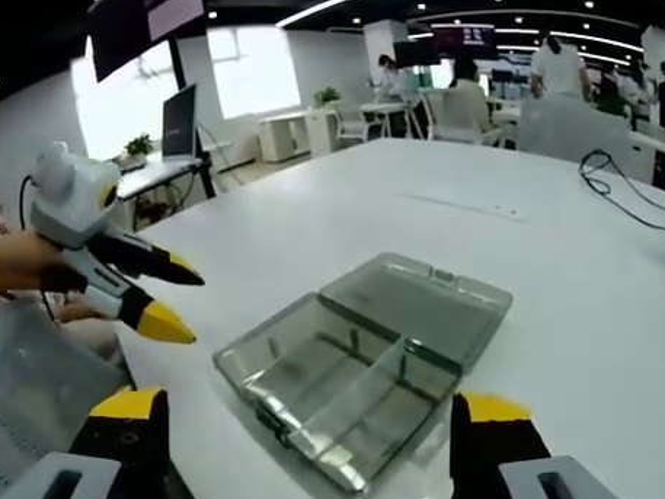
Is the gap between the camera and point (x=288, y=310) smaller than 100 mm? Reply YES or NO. NO.
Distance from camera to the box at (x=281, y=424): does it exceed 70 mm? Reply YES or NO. YES.
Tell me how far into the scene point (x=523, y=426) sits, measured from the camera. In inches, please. 3.9 in.
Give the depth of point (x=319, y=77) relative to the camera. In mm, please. 5314 mm.
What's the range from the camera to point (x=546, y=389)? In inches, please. 7.6 in.
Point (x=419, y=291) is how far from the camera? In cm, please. 29.8 cm.
